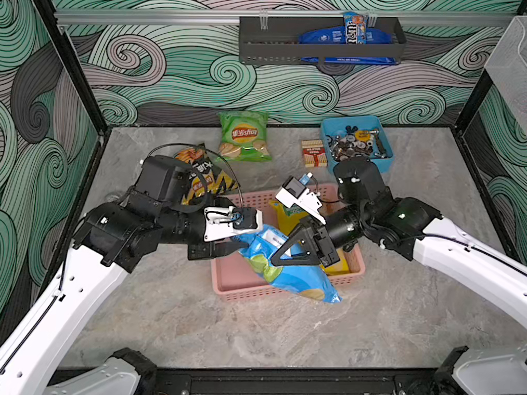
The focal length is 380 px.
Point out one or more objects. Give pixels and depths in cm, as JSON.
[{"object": "red playing card box", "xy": [315, 156], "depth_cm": 113.5}, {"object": "blue packet on shelf", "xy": [329, 35], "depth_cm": 94.9}, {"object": "small snack packet on shelf", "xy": [355, 23], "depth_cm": 92.4}]
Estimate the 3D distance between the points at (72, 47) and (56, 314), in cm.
85.2
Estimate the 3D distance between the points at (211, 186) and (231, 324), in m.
0.349
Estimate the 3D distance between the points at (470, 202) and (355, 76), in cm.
48.4
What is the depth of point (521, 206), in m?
1.000
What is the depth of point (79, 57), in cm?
107.6
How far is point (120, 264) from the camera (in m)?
0.454
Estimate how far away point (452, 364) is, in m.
0.658
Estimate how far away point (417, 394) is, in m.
0.739
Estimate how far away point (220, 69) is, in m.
1.124
